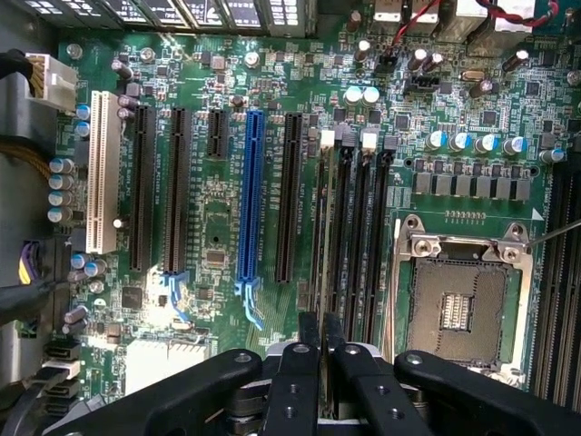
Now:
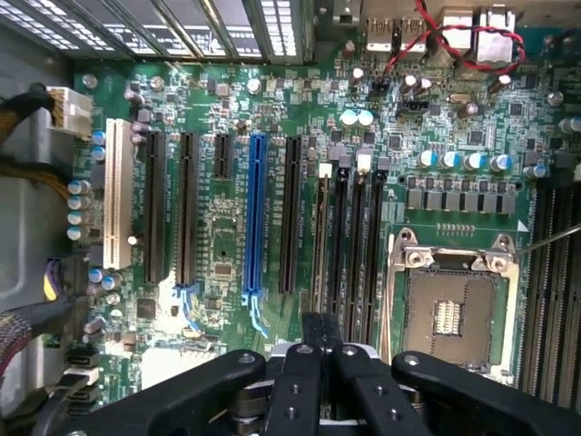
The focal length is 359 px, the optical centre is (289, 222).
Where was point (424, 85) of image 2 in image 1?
[435, 60]
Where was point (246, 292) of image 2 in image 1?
[240, 281]
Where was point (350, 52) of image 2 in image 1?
[356, 23]
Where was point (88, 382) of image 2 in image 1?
[68, 377]
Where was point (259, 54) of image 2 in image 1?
[258, 25]
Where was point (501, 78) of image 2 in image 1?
[518, 53]
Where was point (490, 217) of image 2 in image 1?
[503, 204]
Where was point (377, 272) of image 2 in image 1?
[380, 262]
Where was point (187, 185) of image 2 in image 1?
[178, 165]
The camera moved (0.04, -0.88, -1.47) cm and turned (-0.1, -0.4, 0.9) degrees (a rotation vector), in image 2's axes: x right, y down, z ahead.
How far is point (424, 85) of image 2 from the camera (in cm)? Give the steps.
Match in image 1: (435, 60)
Lens distortion: small
Corrected for the turn = (435, 60) rotated by (0.1, 0.4, -0.9) degrees = (435, 56)
Shift in y = 56 − 85 = -29 px
Pixels from centre = 56 − 222 = -166 px
Depth = (focal length × move down − pixels from centre × move ahead) / shift = (359 × (-0.88) − (-166) × (-1.47)) / (-29) = (-315.92 − 244.02) / (-29) = -559.94 / (-29) = 19.3 cm
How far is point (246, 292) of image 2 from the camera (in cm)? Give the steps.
Match in image 1: (240, 281)
Lens distortion: small
Corrected for the turn = (240, 281) rotated by (0.1, 0.4, -0.9) degrees = (243, 281)
Shift in y = 281 − 292 = -11 px
Pixels from centre = 281 − 222 = 59 px
Depth = (focal length × move down − pixels from centre × move ahead) / shift = (359 × (-0.88) − 59 × (-1.47)) / (-11) = (-315.92 − (-86.73)) / (-11) = -229.19 / (-11) = 20.8 cm
